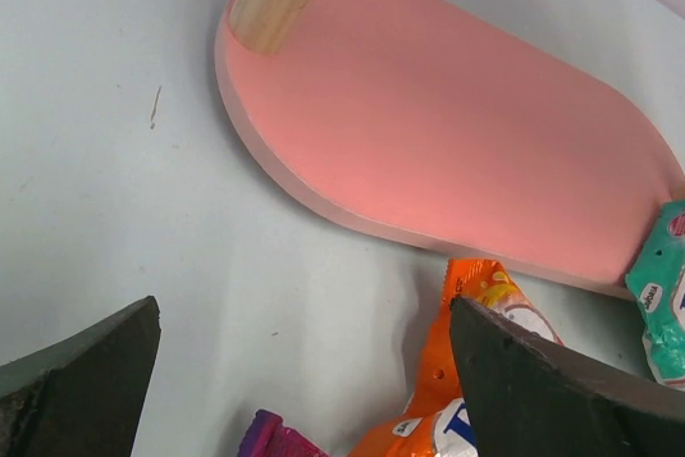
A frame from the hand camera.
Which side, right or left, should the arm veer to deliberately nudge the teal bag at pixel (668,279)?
right
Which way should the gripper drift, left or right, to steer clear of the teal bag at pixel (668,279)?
left
